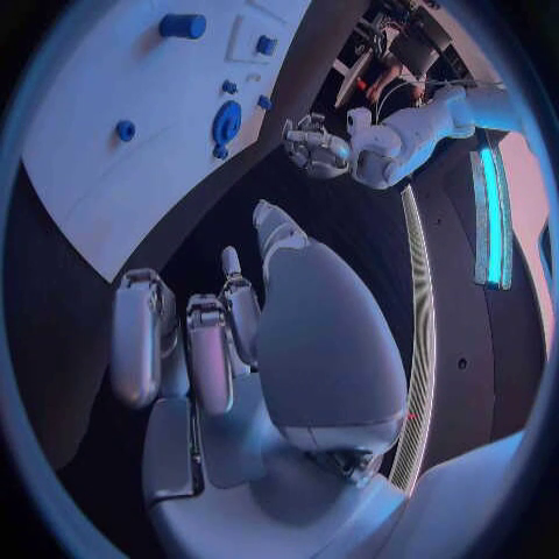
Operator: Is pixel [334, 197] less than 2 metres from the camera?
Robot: Yes
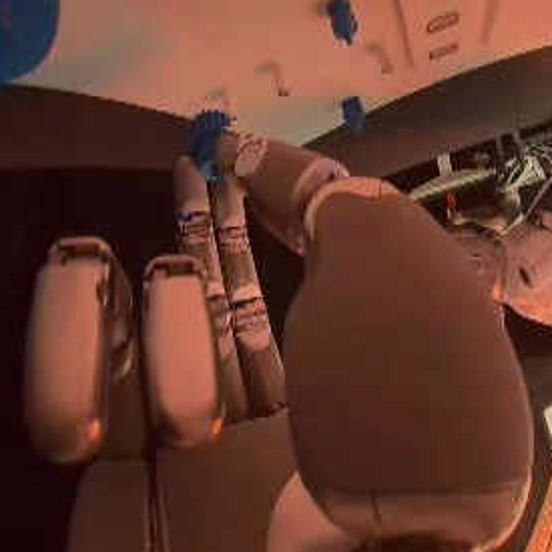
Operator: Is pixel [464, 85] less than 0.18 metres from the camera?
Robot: No
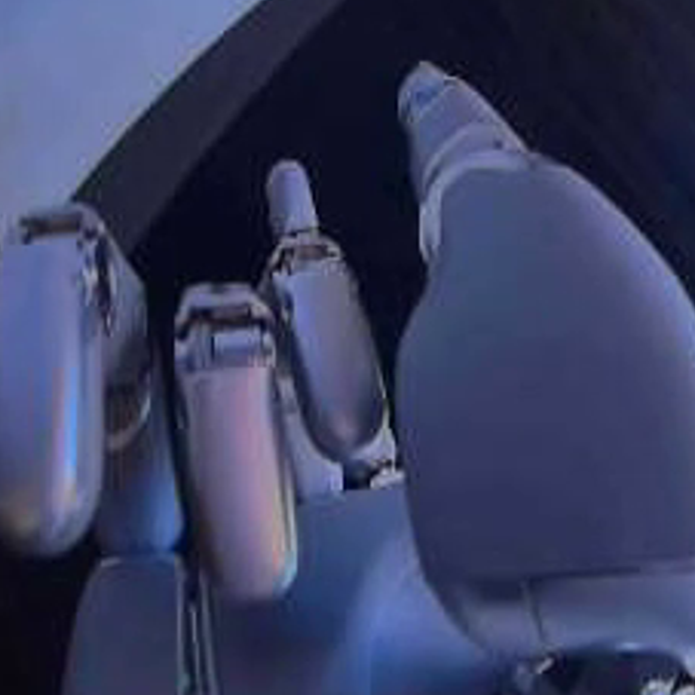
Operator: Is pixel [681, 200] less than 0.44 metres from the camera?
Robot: No
